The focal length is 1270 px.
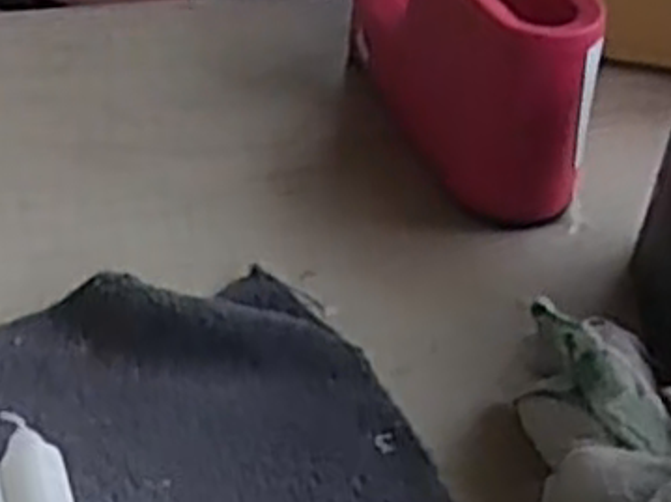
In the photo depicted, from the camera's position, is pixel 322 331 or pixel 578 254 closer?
pixel 322 331

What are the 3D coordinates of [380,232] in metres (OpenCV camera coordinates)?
(0.021, -0.009, 0.603)

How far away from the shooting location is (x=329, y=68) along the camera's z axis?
2.337 ft

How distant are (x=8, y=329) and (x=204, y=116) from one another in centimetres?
18.8

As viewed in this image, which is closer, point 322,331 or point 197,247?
point 322,331

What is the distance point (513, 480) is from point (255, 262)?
16.4cm

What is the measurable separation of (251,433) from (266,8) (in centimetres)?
35.8

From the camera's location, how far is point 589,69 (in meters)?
0.57

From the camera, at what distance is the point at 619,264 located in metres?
0.58

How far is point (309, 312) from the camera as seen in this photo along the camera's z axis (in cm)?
54.6

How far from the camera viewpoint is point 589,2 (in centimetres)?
56.7

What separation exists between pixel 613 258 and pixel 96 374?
0.24m

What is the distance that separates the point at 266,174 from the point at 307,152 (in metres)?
0.03

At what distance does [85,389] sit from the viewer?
0.50 metres

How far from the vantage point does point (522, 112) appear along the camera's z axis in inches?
22.40

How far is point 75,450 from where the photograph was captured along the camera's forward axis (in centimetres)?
47.0

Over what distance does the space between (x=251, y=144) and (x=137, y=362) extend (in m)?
0.18

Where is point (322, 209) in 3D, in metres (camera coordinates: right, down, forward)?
(-0.007, -0.020, 0.612)

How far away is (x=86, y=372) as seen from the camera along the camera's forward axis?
50.3cm

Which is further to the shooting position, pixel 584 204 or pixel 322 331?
pixel 584 204

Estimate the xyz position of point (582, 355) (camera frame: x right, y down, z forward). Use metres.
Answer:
(0.088, 0.037, 0.459)
